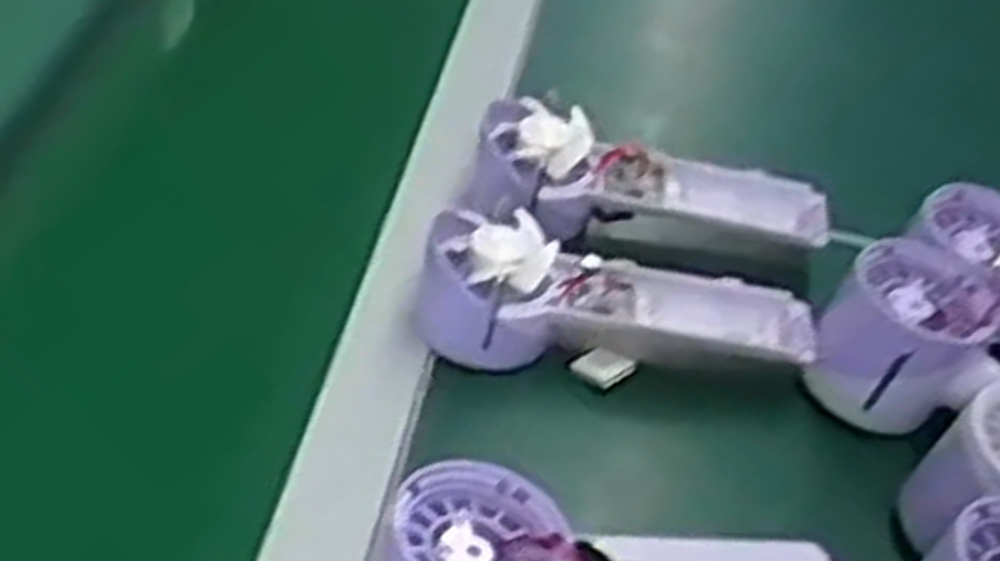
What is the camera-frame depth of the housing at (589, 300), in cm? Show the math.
Edges: (413, 310), (810, 310)
Actual size across the view ≈ 18.1 cm
Size in the image = 810 − 413 = 397 px
Focal length ≈ 1430 px
Depth = focal length × actual size / size in the image = 1430 × 18.1 / 397 = 65.2 cm
